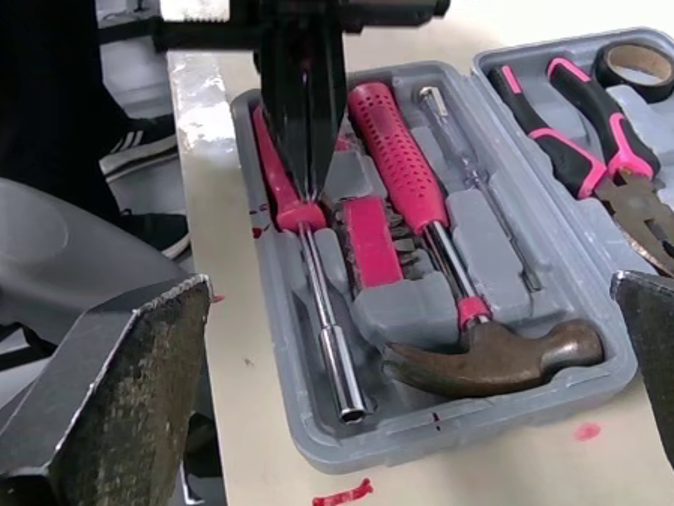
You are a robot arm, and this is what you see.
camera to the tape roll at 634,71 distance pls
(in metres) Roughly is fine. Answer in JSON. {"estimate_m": 0.30}
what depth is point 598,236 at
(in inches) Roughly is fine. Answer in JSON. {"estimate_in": 9}
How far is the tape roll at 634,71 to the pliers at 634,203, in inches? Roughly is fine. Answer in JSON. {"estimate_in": 4}
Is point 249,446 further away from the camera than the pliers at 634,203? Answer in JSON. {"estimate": false}
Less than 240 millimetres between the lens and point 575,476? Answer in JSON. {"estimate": true}
